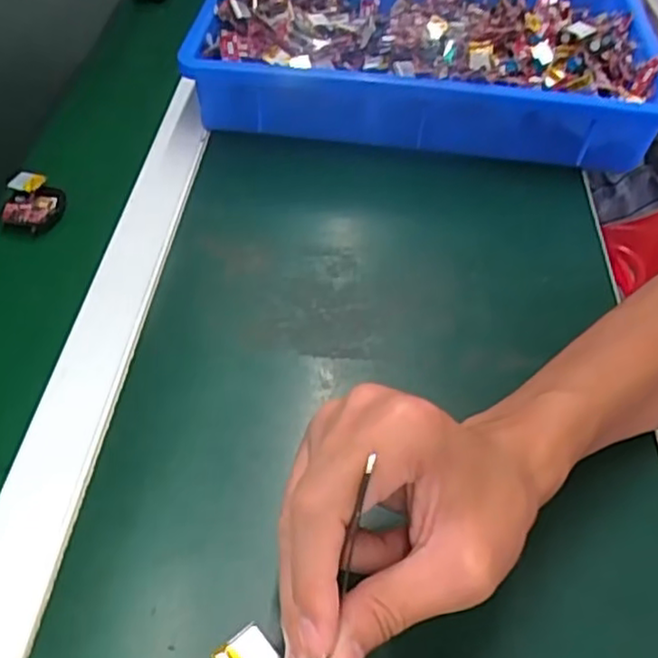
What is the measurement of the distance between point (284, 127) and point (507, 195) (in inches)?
7.00

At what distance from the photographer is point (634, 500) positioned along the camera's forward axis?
0.352 meters

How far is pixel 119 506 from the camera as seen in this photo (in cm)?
33.6

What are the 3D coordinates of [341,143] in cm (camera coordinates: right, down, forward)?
(0.9, -14.4, 54.6)

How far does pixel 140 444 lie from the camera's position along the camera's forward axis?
360 millimetres

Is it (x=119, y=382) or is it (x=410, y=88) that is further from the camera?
(x=410, y=88)

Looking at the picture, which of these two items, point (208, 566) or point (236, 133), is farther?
point (236, 133)

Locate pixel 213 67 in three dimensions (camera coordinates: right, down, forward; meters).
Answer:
(-0.084, -0.189, 0.503)

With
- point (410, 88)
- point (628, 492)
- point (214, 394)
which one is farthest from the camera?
point (410, 88)

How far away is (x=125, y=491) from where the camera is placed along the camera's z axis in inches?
13.47

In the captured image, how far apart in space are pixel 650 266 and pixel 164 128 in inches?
33.94

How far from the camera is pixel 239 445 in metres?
0.369

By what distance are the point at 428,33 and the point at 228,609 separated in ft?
1.593

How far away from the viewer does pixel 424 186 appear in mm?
534

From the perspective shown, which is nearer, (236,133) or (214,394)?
(214,394)

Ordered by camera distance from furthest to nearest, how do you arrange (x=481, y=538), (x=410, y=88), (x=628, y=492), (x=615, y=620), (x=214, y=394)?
(x=410, y=88)
(x=214, y=394)
(x=628, y=492)
(x=615, y=620)
(x=481, y=538)

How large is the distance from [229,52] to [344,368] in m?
0.287

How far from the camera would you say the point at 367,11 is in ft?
2.088

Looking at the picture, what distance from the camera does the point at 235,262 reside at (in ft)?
1.513

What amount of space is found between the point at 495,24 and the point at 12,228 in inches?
16.63

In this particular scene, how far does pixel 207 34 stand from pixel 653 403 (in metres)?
0.431

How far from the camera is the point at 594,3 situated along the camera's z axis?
2.109 ft

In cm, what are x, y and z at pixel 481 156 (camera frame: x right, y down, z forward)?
(11.7, -13.3, 54.5)
